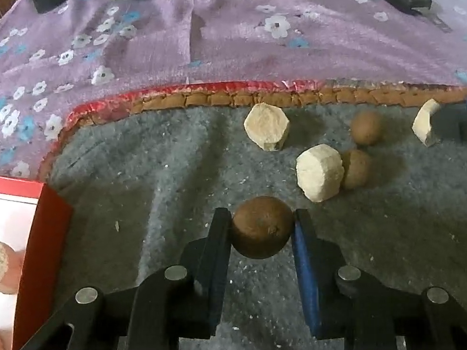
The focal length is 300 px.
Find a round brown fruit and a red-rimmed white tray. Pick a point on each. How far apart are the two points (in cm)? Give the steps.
Round brown fruit: at (262, 223), depth ≈ 10.7 cm
Red-rimmed white tray: at (17, 206), depth ≈ 14.4 cm
Offset across the image ≈ 16.1 cm
Depth offset = 14.4 - 10.7 = 3.7 cm
Total distance = √(offset across the image² + depth offset²) = √(16.1² + 3.7²) = 16.5 cm
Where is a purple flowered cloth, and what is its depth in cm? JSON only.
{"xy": [312, 15], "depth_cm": 24.5}
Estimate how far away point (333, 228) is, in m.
0.15
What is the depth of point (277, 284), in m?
0.13
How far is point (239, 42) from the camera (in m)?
0.24
